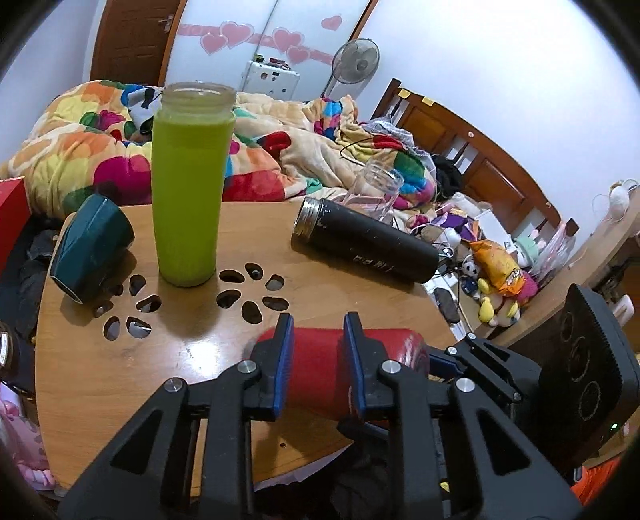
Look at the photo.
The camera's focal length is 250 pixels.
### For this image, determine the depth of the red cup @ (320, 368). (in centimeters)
12.4cm from the camera.

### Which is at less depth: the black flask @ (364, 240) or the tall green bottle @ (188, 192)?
The tall green bottle is closer.

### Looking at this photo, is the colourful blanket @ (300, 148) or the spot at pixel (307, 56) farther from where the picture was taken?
The spot at pixel (307, 56), by depth.

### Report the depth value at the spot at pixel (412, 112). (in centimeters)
It's about 133.6cm away.

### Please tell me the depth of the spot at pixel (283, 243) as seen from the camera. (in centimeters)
Somewhere near 32.5cm.

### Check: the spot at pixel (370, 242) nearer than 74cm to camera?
Yes.

